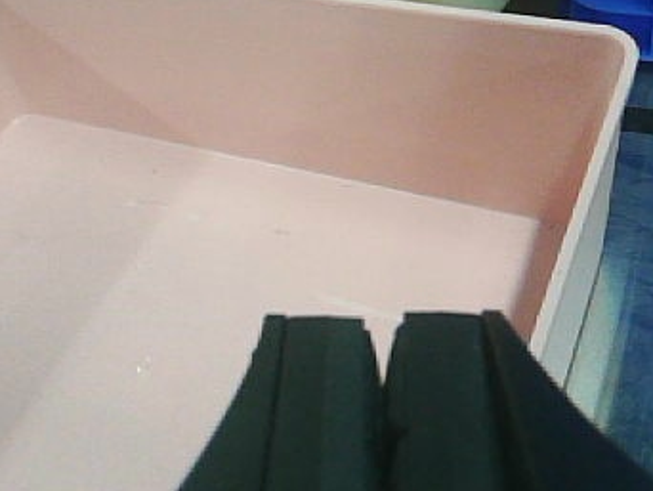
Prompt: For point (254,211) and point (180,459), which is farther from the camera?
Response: Point (254,211).

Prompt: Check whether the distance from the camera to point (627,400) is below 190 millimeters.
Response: No.

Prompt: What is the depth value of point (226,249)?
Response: ~403 millimeters.

